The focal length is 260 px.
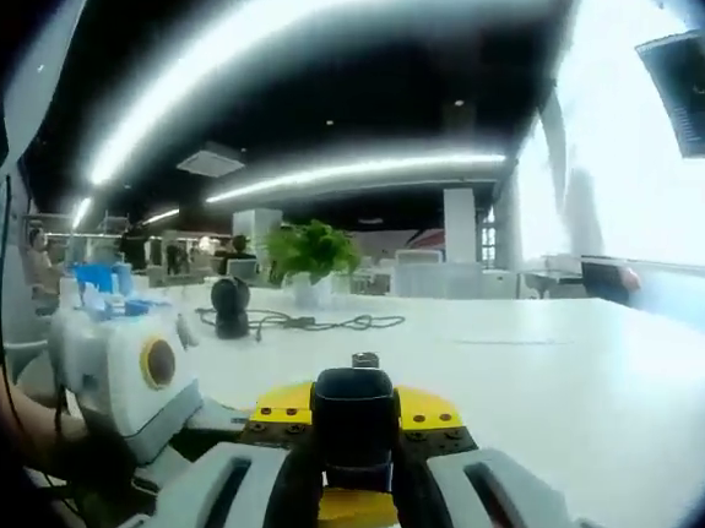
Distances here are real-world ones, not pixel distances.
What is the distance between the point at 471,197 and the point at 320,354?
17.311ft

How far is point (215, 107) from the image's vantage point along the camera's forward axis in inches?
86.61

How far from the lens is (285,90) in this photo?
84.55 inches

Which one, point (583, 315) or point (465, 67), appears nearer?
point (583, 315)

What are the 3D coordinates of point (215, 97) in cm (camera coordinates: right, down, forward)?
(-147.1, -174.1, 203.1)

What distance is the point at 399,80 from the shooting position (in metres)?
2.067

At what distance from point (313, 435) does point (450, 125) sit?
3.545 m

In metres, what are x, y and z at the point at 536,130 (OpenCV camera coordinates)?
(2.323, -1.721, 2.369)

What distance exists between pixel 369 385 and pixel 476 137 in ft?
12.701

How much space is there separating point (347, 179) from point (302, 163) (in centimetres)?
93.9

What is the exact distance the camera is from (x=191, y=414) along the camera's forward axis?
119 mm

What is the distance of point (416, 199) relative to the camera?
17.522 ft

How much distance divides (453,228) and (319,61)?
4039 millimetres

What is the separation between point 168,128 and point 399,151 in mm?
3273

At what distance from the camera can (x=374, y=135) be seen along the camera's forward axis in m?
3.153

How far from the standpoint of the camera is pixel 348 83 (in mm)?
2136

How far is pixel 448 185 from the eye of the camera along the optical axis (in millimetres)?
4923

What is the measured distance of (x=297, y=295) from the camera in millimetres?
956

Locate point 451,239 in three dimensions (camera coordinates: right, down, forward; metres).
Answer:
(1.976, -0.490, 4.906)

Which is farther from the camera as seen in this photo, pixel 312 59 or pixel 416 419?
pixel 312 59

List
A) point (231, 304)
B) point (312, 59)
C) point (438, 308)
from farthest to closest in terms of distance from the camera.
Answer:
point (312, 59) → point (438, 308) → point (231, 304)

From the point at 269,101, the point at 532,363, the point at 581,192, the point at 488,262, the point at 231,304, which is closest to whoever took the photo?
the point at 532,363
